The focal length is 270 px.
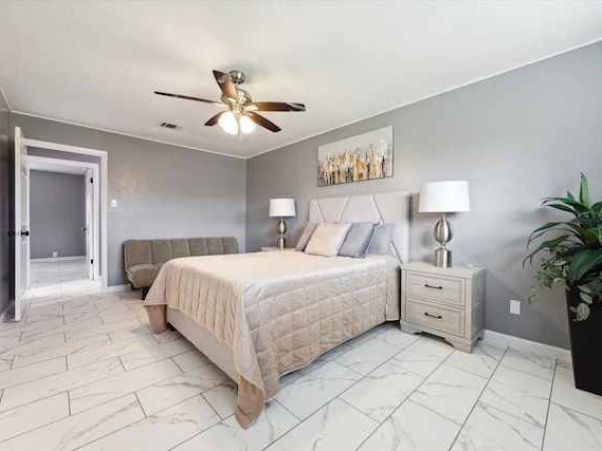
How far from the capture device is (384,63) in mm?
2293

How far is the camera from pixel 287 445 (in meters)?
1.28

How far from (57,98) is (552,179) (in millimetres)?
4906

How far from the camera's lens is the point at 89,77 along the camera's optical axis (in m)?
2.54

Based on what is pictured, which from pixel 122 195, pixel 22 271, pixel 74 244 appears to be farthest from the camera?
pixel 74 244

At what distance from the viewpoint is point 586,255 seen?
158 cm

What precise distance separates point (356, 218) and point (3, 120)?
414cm

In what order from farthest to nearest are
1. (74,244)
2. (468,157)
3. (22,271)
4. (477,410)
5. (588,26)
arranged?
(74,244) > (22,271) > (468,157) > (588,26) > (477,410)

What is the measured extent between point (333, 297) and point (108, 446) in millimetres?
1489

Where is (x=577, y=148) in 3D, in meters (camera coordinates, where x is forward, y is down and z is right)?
(2.06, -0.59, 2.12)

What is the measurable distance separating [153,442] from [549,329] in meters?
2.85

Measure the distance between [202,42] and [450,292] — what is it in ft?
9.22

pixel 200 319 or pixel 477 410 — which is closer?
pixel 477 410

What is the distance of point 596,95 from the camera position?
6.55 feet

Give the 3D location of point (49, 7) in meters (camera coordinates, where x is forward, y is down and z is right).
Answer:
(1.73, -1.40, -1.62)

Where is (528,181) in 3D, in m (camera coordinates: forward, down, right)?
(2.25, -0.37, 1.91)

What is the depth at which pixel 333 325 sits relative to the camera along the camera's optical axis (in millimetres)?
2074

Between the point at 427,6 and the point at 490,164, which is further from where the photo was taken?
the point at 490,164

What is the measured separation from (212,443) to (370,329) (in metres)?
1.70

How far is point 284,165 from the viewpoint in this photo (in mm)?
4657

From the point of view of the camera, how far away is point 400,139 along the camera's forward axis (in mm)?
3097

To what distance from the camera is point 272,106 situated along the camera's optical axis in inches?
91.0

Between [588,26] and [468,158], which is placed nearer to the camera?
[588,26]
